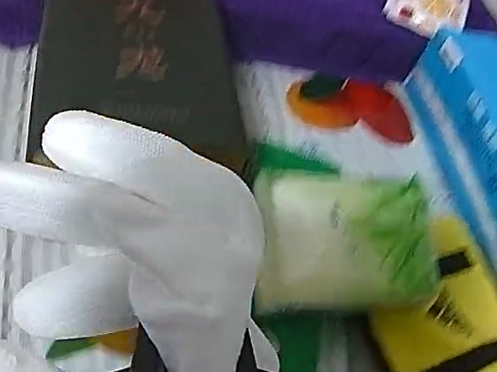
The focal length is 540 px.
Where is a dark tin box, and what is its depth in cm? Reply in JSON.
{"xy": [133, 56], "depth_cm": 19.9}
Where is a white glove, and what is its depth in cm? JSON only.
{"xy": [146, 198], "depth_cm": 11.0}
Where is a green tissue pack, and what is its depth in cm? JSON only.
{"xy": [340, 242], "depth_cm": 19.8}
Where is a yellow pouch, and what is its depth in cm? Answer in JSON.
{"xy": [455, 357], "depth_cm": 19.4}
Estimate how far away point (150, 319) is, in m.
0.10
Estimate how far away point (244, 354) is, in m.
0.10
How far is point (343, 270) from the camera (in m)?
0.19
